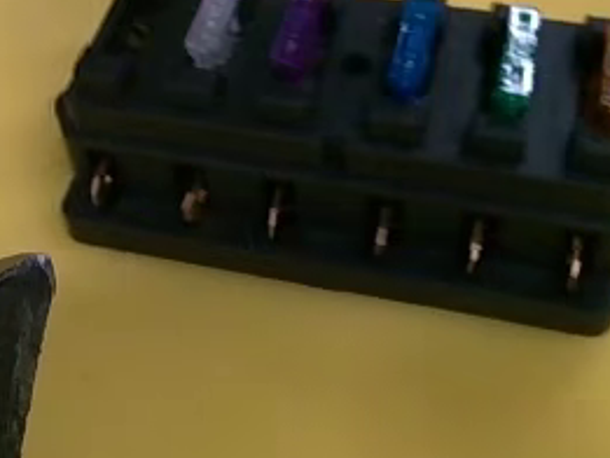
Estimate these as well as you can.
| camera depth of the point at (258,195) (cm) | 16 |
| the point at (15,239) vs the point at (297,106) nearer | point at (297,106) |
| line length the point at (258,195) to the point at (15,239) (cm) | 5 |
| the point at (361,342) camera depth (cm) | 16 |
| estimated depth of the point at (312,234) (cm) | 16 |
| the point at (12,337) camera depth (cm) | 9 |
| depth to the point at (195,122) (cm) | 15 |
